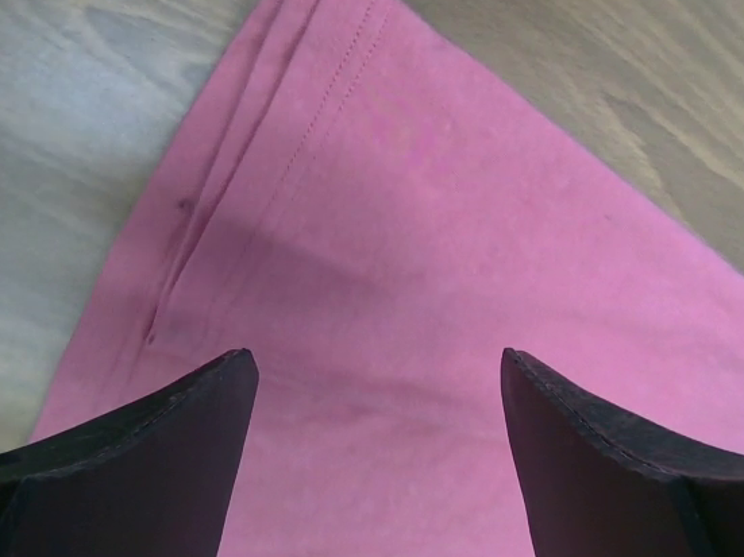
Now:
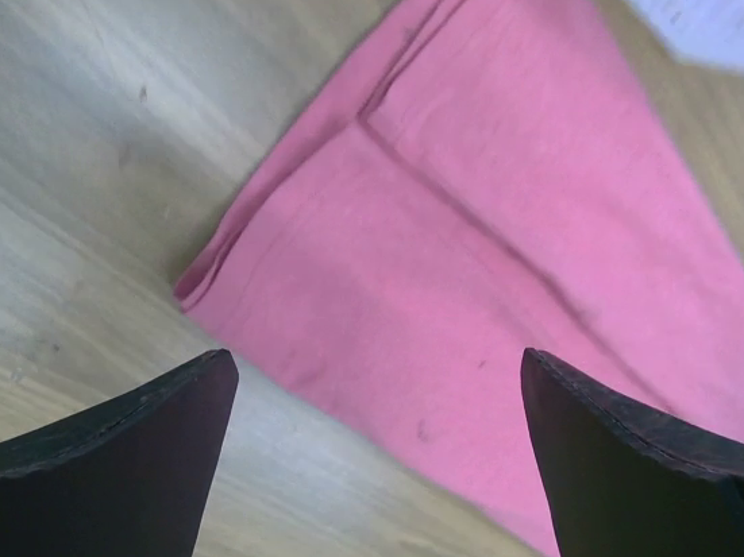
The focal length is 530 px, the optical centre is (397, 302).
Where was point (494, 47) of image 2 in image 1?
[341, 61]
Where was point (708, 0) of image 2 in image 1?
out of view
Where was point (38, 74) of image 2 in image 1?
out of view
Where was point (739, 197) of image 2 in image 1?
out of view
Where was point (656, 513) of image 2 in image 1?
on the gripper
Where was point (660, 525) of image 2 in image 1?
on the gripper
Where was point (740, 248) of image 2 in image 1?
out of view
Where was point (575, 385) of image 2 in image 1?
on the gripper
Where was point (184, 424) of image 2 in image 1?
on the gripper
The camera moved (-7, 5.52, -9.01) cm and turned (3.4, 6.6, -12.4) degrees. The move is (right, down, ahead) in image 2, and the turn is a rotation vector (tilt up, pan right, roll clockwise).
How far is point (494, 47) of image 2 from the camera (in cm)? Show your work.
Match in image 1: (341, 61)
Lens distortion: small
Without the rotation = (341, 61) rotated by (-3.4, -6.6, 12.4) degrees = (331, 82)
Parallax in x = 331 − 494 = -163 px
Pixels from centre = 331 − 397 = -66 px
Depth = (focal length × move right − pixels from centre × move ahead) / parallax = (530 × (-7) − (-66) × (-9.01)) / (-163) = (-3710 − 594.66) / (-163) = -4304.66 / (-163) = 26.4 cm
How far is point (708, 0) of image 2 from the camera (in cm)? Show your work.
Match in image 1: out of view, so can't triangulate
Depth ≈ 23.1 cm
